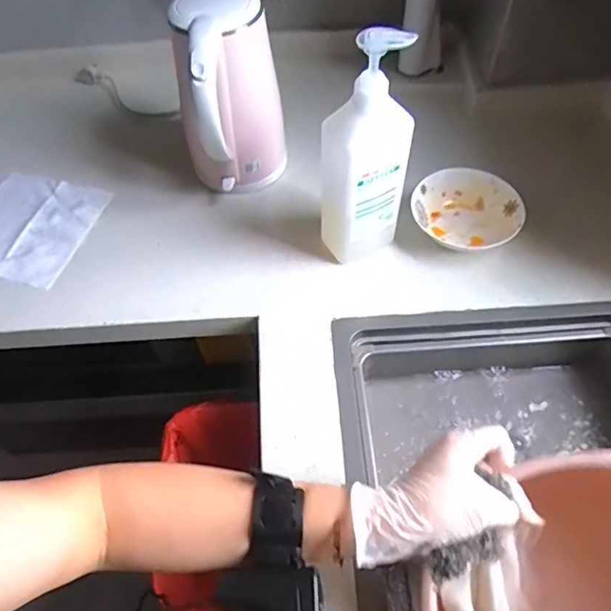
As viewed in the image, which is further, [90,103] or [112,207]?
[90,103]

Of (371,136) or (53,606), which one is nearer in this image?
(371,136)

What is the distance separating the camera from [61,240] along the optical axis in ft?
2.468

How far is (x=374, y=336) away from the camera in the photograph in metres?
0.659

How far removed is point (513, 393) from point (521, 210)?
23.8 centimetres

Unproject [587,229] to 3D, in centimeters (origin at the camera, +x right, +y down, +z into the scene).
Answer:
(41.2, -11.0, 78.2)

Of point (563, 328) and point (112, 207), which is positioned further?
point (112, 207)

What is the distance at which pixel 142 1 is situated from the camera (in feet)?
3.110

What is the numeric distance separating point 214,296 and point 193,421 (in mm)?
179

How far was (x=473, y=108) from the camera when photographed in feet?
2.800

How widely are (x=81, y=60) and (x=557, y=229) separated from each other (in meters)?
0.880

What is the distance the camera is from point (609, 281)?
0.715 metres

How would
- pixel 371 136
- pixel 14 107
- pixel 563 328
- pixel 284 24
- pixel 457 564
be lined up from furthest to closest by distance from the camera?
1. pixel 14 107
2. pixel 284 24
3. pixel 563 328
4. pixel 371 136
5. pixel 457 564

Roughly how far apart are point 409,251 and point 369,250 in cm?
5.6

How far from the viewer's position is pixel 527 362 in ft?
2.291

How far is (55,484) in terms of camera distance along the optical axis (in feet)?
1.085

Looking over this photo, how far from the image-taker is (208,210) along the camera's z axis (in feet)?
2.560

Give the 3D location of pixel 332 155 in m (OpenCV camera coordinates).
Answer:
(0.030, -0.165, 0.582)

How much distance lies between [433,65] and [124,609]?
0.974 meters

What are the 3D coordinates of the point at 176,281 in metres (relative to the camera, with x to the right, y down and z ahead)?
(-0.175, -0.033, 0.706)

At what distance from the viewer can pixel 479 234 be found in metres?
0.723

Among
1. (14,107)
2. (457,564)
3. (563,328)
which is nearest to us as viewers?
(457,564)

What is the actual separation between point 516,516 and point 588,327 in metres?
0.371
